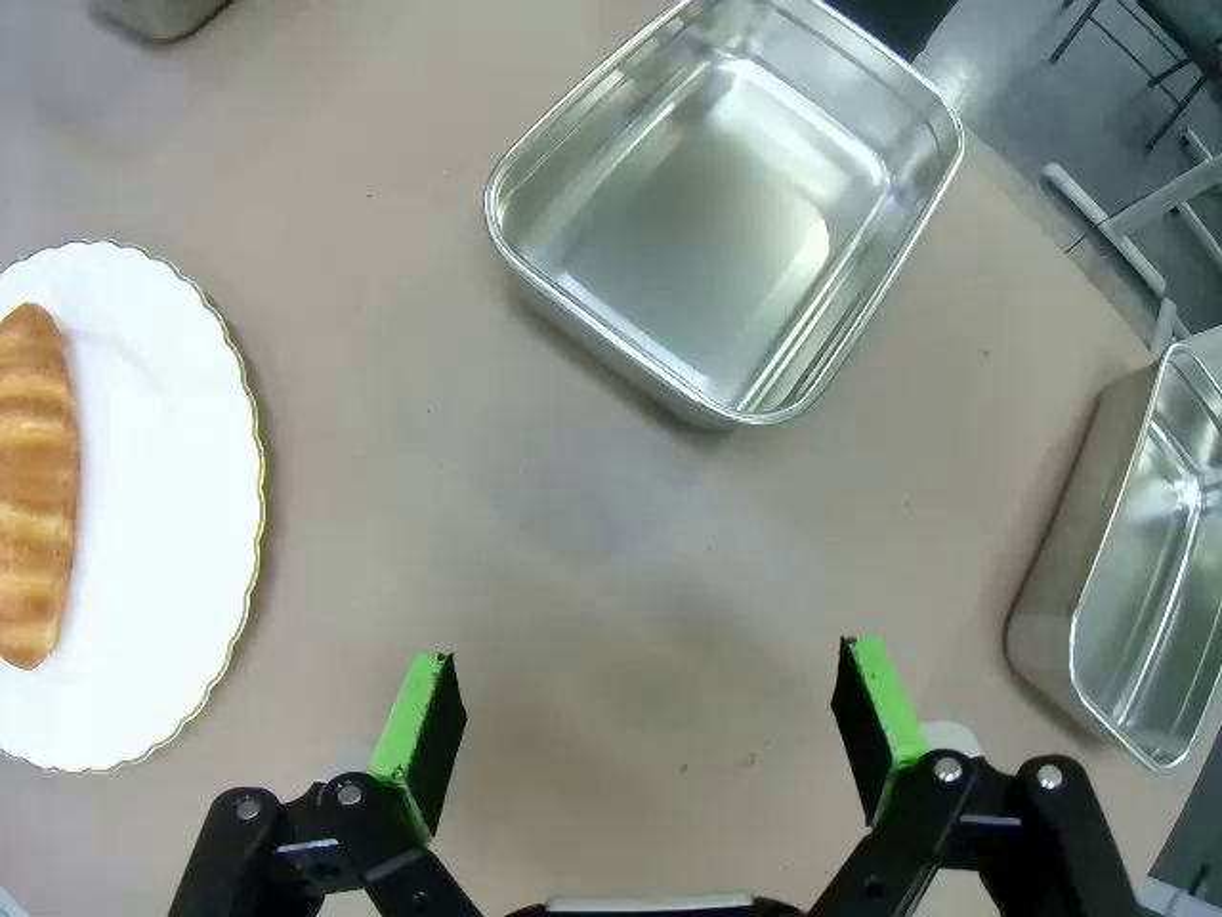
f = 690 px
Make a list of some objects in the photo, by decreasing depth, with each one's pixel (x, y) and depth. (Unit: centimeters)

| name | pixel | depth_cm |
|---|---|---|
| rectangular metal pan | [1116, 619] | 28.0 |
| rectangular metal pan | [728, 201] | 27.6 |
| white plate | [170, 505] | 22.3 |
| bread roll | [39, 430] | 19.7 |

